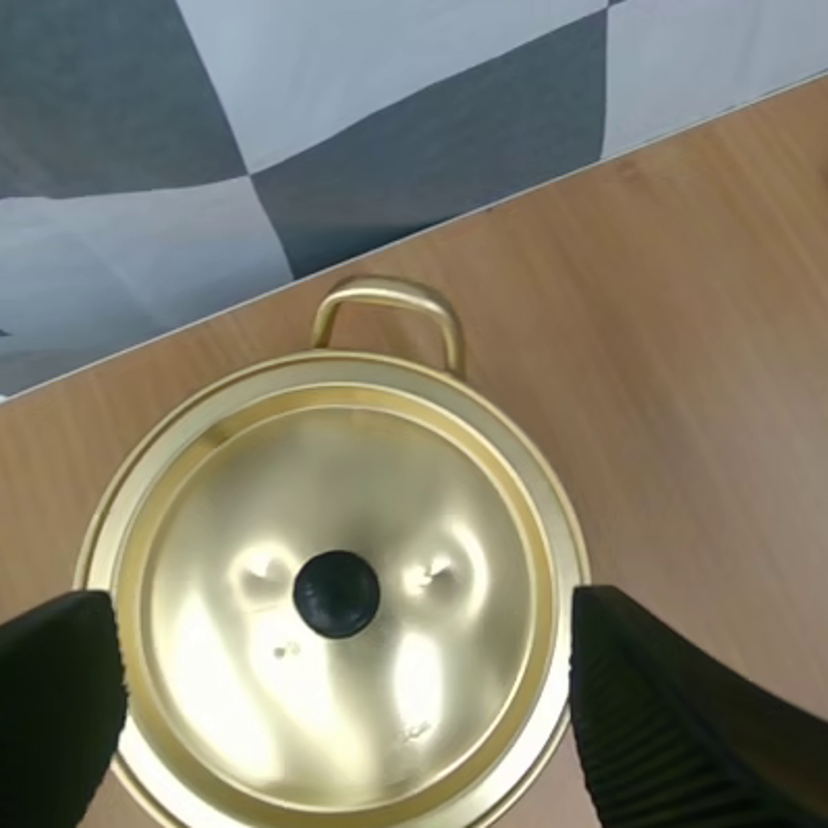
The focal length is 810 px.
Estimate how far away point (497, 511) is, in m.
0.282
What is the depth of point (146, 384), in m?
0.358
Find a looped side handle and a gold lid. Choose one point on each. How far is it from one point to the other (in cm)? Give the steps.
Looped side handle: pixel (387, 291), depth ~ 27.1 cm
Gold lid: pixel (337, 550), depth ~ 24.7 cm
Difference across the image ~ 8.4 cm
Depth difference = 27.1 - 24.7 = 2.4 cm
Straight-line distance = sqrt(difference across the image**2 + depth difference**2) = sqrt(8.4**2 + 2.4**2) = 8.7 cm
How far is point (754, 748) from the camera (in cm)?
6.6
